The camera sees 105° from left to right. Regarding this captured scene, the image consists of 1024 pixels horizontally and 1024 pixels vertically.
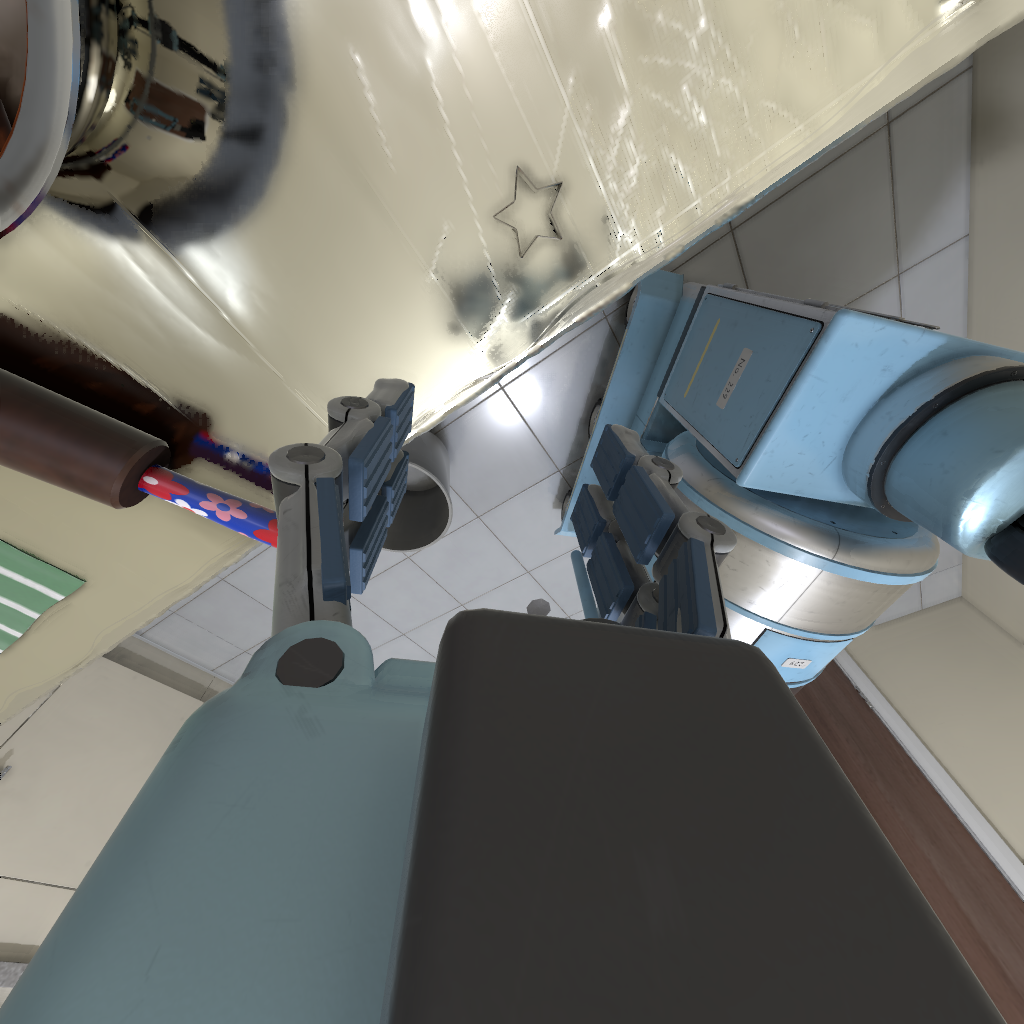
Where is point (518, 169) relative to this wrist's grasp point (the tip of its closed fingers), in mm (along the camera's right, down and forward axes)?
(7, -175, 66)

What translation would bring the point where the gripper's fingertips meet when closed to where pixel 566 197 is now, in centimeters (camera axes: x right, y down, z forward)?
(3.6, -17.3, 8.4)

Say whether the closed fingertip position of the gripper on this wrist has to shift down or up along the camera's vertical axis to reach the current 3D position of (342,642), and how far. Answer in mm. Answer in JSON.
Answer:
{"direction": "down", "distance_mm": 30}

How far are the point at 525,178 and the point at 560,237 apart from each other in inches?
1.35

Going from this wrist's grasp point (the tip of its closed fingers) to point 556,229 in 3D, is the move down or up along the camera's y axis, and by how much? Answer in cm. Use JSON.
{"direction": "up", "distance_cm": 15.5}

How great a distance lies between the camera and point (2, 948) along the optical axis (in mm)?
1008

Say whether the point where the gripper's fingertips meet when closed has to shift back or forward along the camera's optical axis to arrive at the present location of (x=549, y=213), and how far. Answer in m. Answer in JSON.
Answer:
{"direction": "forward", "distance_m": 0.079}

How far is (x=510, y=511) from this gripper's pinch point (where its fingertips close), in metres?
1.148

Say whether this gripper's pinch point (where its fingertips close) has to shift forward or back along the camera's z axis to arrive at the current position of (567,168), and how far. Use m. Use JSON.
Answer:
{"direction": "forward", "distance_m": 0.076}

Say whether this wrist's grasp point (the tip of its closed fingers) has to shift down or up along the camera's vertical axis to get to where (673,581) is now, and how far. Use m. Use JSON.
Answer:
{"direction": "down", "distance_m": 0.030}

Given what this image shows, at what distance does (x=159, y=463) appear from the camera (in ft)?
1.007

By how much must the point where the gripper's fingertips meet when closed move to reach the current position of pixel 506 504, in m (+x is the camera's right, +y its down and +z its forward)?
(-0.014, -0.012, 1.132)

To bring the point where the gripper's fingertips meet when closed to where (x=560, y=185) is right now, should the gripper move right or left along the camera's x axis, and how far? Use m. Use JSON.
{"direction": "right", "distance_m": 0.031}

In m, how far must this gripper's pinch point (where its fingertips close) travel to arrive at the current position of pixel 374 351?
0.190

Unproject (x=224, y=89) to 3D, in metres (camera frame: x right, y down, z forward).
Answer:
(-0.148, -0.218, 0.203)

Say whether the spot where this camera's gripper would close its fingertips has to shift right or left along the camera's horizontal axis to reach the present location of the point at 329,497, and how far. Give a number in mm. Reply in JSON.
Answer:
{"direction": "left", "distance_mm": 33}

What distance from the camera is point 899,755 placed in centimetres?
141.3

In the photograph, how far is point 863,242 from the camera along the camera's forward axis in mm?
892
